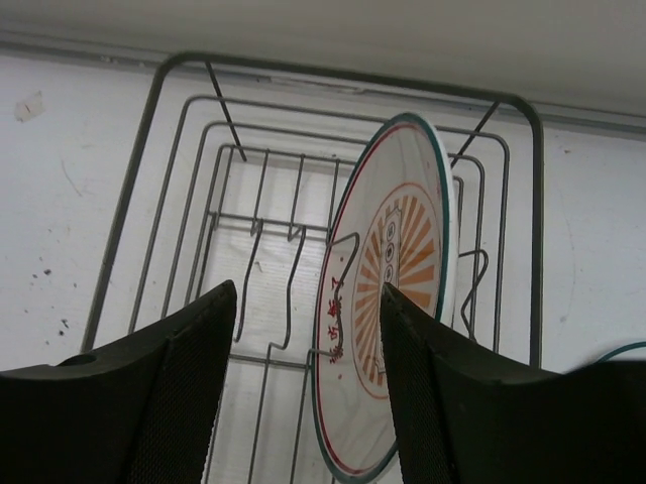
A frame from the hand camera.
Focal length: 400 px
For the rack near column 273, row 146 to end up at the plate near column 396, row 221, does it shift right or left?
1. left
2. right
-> 2
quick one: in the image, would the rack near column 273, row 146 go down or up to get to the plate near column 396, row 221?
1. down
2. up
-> 1
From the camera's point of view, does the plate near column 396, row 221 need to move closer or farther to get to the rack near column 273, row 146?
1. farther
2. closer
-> 1
